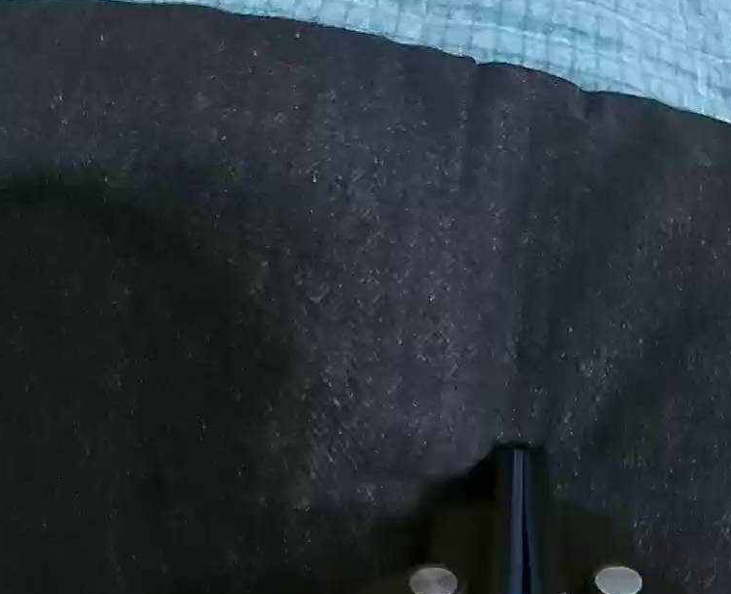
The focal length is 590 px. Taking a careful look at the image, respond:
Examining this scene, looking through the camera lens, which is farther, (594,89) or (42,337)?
(594,89)

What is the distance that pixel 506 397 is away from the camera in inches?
4.67

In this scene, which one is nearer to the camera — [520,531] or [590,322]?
[520,531]

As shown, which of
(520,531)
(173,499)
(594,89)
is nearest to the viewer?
(520,531)

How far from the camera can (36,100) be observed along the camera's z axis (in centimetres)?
13.2

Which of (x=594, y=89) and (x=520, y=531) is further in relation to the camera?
(x=594, y=89)

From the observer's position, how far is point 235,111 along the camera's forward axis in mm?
132

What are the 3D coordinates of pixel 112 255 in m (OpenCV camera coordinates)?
(-0.057, -0.009, 0.123)

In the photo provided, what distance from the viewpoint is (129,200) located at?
0.412 feet

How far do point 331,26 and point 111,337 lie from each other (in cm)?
9.1

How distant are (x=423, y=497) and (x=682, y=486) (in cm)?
5.8

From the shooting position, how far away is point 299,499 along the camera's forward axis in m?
0.11

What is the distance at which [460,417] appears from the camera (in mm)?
117

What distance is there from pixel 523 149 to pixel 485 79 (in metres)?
0.02

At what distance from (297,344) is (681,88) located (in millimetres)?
129

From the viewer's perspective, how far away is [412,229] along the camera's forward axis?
4.94 inches

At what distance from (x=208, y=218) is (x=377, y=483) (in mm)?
65

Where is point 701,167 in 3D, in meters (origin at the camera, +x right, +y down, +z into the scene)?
(0.084, -0.035, 0.131)

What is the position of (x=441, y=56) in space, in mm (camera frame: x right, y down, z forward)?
(17, -60, 139)

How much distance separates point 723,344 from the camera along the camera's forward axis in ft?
0.39

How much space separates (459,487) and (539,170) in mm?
74

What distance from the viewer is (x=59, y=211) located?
124 millimetres

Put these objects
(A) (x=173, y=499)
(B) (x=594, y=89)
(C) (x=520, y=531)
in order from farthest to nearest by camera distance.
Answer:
(B) (x=594, y=89), (A) (x=173, y=499), (C) (x=520, y=531)
